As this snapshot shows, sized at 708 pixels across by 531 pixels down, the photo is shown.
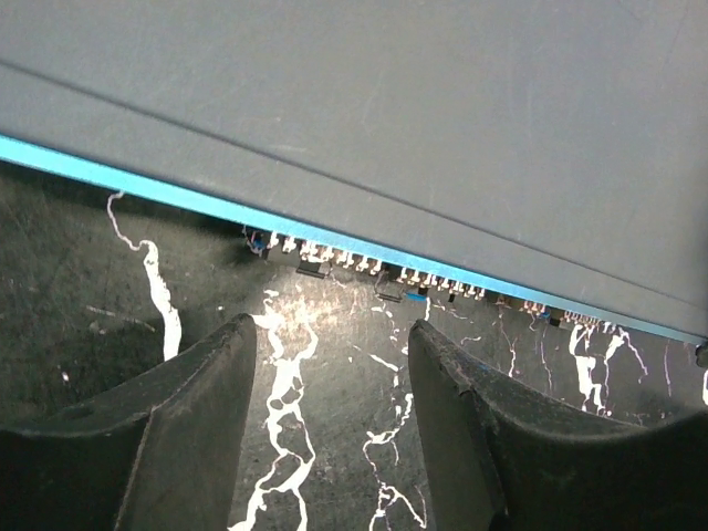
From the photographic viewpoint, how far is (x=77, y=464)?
1.84 inches

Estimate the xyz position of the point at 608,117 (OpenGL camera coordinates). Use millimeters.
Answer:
(111, 64, -210)

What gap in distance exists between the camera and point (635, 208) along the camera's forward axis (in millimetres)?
228

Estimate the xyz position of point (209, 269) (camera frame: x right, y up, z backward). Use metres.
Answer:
(-0.053, -0.001, -0.175)

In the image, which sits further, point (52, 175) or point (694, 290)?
point (694, 290)

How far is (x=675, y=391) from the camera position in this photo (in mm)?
353

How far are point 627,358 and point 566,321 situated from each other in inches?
2.89

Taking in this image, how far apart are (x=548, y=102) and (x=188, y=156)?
0.141 metres

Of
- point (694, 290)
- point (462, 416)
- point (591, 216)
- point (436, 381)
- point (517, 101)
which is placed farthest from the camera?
point (694, 290)

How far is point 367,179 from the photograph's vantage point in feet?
0.504

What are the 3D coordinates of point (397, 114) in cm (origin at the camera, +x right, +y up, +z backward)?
(1.4, 4.9, -15.7)

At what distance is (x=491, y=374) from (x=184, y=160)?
93 millimetres

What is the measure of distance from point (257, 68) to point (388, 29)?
0.047 metres

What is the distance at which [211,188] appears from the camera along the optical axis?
13.0cm

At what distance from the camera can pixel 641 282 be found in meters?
0.236

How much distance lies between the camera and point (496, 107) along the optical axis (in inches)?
6.99

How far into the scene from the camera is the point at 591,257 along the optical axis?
8.45 inches

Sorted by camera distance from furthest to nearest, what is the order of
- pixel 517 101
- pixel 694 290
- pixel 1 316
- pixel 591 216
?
pixel 694 290, pixel 591 216, pixel 517 101, pixel 1 316

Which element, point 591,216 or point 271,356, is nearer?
point 271,356

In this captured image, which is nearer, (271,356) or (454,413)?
(454,413)

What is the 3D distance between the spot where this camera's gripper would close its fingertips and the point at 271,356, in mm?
52

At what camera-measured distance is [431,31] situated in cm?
16.0

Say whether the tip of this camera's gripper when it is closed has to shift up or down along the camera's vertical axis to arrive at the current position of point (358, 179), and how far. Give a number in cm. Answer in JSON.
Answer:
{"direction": "up", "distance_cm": 4.6}

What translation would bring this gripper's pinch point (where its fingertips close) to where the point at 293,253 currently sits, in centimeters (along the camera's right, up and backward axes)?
(-1.7, 2.4, -4.2)

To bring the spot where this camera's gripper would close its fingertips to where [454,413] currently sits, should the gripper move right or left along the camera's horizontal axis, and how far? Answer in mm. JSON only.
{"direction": "right", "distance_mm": 27}

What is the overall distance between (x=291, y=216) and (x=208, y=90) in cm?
4.1

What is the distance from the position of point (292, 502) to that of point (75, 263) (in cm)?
13.2
